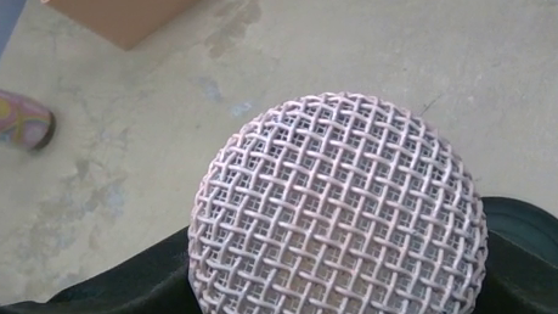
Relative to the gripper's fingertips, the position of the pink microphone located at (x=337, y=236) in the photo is lower.
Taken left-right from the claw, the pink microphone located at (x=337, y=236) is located 1 millimeter to the right.
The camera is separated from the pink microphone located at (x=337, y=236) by 63 millimeters.
